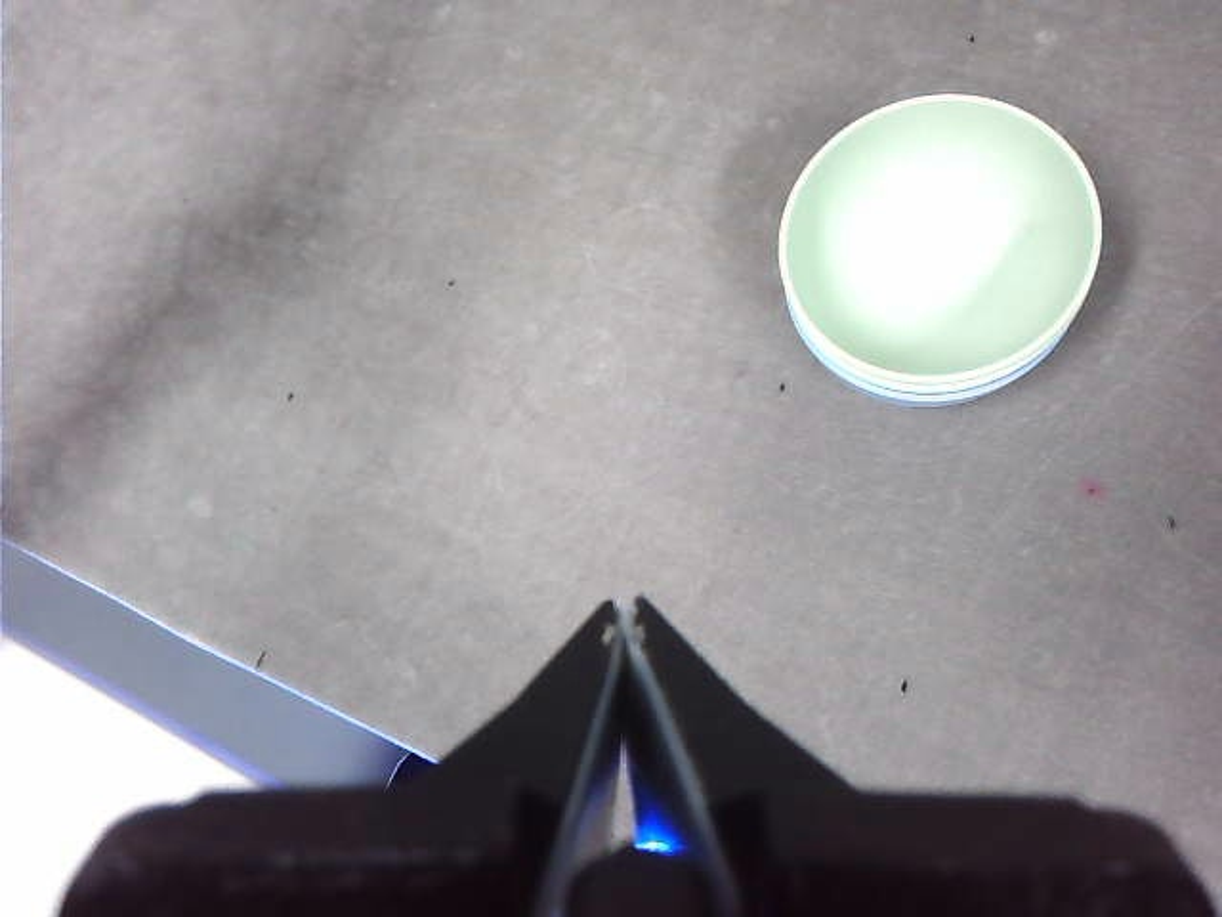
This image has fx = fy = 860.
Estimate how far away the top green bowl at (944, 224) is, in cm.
39.5
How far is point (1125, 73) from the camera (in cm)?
47.5
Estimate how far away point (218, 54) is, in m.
0.624
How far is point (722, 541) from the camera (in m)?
0.454
